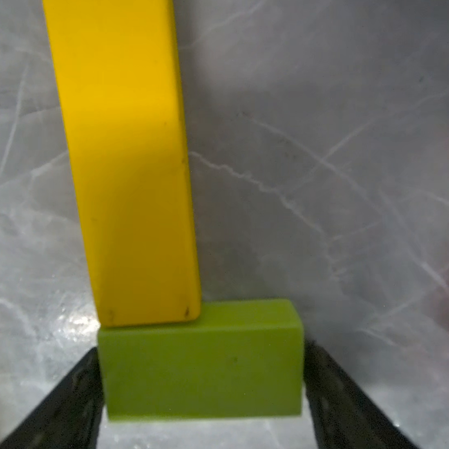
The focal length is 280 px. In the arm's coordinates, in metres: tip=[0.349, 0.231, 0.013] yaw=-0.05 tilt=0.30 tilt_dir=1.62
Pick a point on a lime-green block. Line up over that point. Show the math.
Lime-green block: at (200, 362)
Going straight down, the gripper lands at: (195, 364)
Offset right in the picture ~ 0.002 m
Offset up in the picture ~ 0.011 m
Picture right, in the arm's axes = (cos(yaw), sin(yaw)) = (cos(-0.05), sin(-0.05)) = (0.999, -0.050)
Picture up, in the arm's axes = (-sin(yaw), cos(yaw)) = (0.050, 0.999)
Move = offset right * picture right + offset up * picture up = 0.002 * (0.999, -0.050) + 0.011 * (0.050, 0.999) = (0.003, 0.011) m
New position = tip + move = (0.349, 0.231) + (0.003, 0.011) = (0.352, 0.242) m
Distance to move = sqrt(0.003**2 + 0.011**2) = 0.011 m
Already lined up (within 0.02 m)? 0.011 < 0.02, so yes
